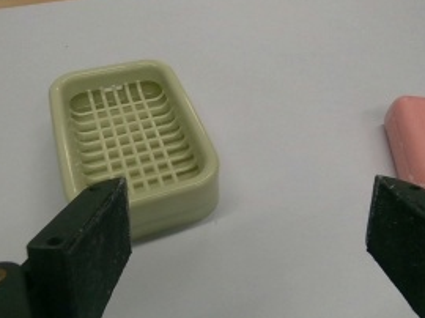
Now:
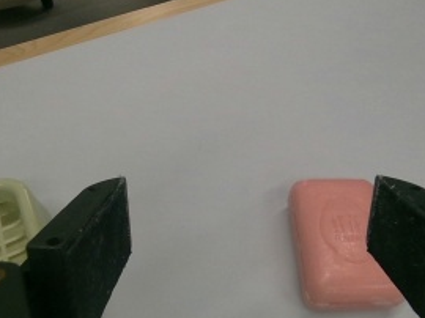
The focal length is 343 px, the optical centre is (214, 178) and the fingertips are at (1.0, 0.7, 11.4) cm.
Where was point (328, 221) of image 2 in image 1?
out of view
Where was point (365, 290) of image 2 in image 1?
out of view
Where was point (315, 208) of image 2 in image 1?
[417, 116]
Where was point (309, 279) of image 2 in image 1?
[413, 164]
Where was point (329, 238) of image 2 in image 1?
out of view
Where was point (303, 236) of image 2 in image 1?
[406, 135]
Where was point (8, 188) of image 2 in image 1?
[157, 67]
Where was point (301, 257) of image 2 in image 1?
[403, 152]
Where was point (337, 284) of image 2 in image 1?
out of view
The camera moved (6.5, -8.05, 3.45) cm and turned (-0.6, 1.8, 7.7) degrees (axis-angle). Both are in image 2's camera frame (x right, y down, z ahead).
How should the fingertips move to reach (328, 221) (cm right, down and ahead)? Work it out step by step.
Same point in image 1: out of view, so can't triangulate
Depth ≈ 19.5 cm
Right of the camera = (x − centre x) × depth / focal length = (328 − 214) × 19.5 / 343 = 6.5 cm
Down from the camera = (y − centre y) × depth / focal length = (221 − 178) × 19.5 / 343 = 2.4 cm
From the fingertips = (right, down, depth) − fingertips = (6.5, 2.4, 19.5) − (1.0, 0.7, 11.4) = (5.5, 1.7, 8.1) cm
Would the fingertips close on that exact spot? no
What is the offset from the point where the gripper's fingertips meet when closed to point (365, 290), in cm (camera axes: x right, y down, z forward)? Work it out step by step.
Same point in image 1: out of view, so can't triangulate
Depth ≈ 17.4 cm
Right of the camera = (x − centre x) × depth / focal length = (365 − 214) × 17.4 / 343 = 7.7 cm
Down from the camera = (y − centre y) × depth / focal length = (290 − 178) × 17.4 / 343 = 5.7 cm
From the fingertips = (right, down, depth) − fingertips = (7.7, 5.7, 17.4) − (1.0, 0.7, 11.4) = (6.7, 5.0, 6.0) cm
Would the fingertips close on that exact spot? no
